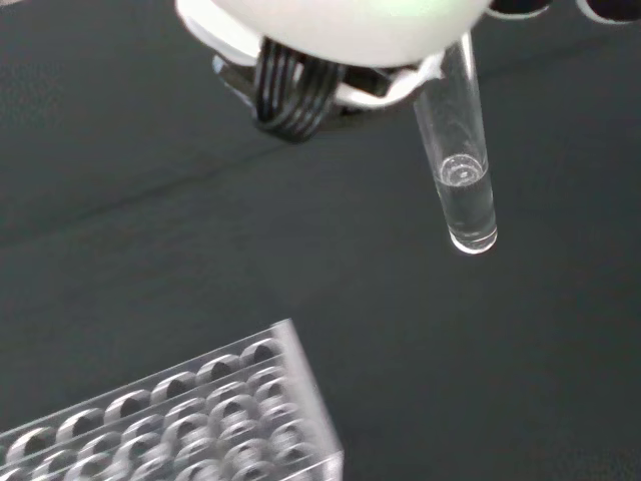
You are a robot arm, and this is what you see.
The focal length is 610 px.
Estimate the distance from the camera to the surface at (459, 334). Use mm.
Looks like 421 millimeters.
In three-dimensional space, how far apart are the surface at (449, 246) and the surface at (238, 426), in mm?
I'd say 204 millimeters.
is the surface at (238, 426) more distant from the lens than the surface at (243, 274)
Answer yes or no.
no
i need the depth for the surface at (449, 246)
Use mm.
The depth is 466 millimeters.
